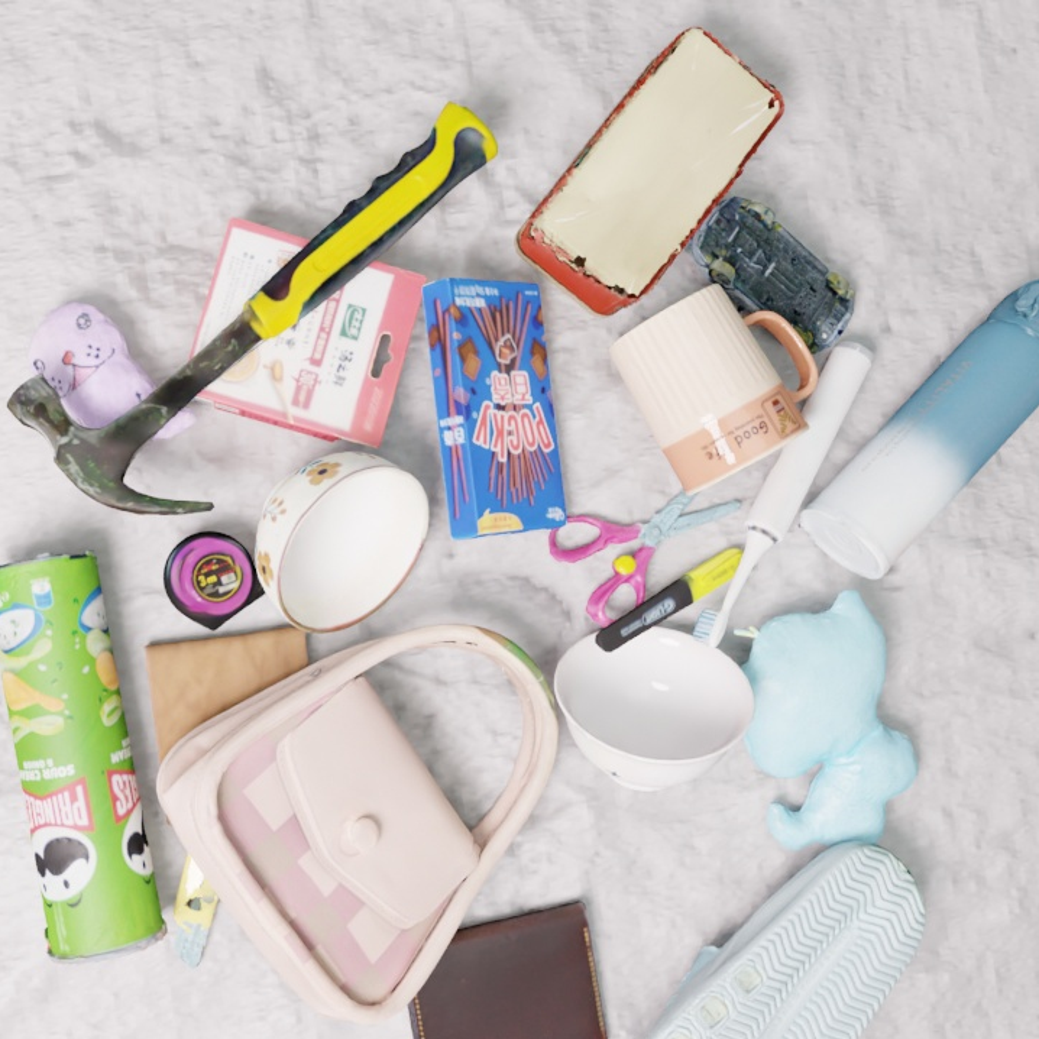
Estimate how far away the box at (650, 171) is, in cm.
82.8
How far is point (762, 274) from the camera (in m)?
0.84
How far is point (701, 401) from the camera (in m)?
0.79
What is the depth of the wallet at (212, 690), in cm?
82.4
